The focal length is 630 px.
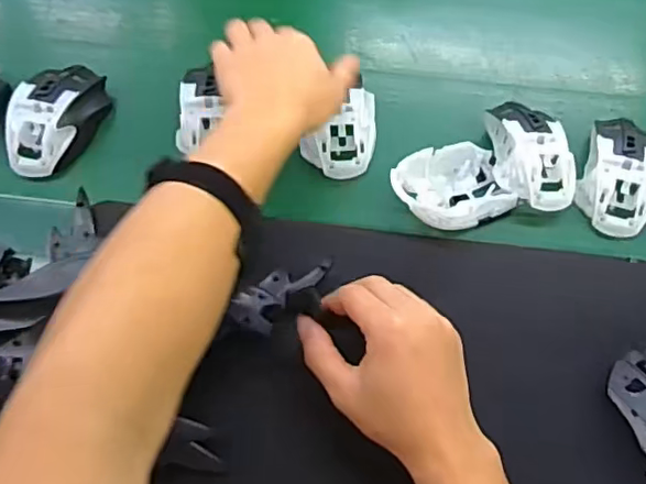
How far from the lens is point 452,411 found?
36.5cm

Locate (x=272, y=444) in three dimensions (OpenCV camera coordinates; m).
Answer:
(-0.036, 0.148, 0.469)

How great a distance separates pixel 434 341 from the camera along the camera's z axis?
0.372 metres

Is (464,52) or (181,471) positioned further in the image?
(464,52)

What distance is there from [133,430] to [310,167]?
1.087 ft

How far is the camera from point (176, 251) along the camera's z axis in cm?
29.7

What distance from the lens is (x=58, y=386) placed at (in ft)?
0.839

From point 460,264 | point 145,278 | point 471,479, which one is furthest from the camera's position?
point 460,264

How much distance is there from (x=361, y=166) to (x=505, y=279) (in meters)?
0.157

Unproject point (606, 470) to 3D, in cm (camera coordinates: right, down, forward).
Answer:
(19.9, 16.0, 43.6)

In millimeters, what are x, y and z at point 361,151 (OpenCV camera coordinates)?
(34, -79, 547)

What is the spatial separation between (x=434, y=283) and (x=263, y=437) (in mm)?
173

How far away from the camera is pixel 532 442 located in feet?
1.512

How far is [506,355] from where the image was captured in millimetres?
477

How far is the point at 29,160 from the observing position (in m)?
0.553

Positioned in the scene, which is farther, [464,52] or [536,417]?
[464,52]

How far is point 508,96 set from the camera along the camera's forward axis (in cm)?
58.5

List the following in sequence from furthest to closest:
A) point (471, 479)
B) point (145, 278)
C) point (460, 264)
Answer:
point (460, 264)
point (471, 479)
point (145, 278)

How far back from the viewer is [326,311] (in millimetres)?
408

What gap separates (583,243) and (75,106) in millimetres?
454

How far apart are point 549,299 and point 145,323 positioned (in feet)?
1.016

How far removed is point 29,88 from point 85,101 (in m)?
0.047

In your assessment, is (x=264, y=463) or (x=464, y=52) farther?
(x=464, y=52)
